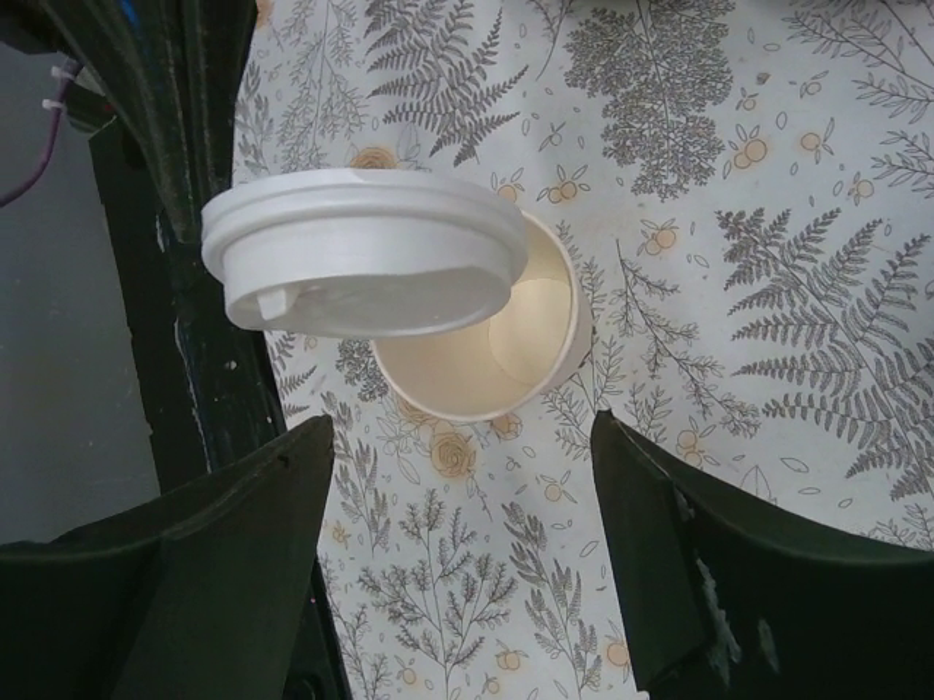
If someone who confuses left with right were asked to point at the object on the right here, which would they point at, the cup or the lid? The lid
If the lid were put where the cup is and the cup where the lid is, would the cup be moving toward the camera? Yes
If we keep only the pixel columns to the right of the cup's center, is the lid's center kept? No
Does the cup fail to be nearer the camera than the lid? Yes
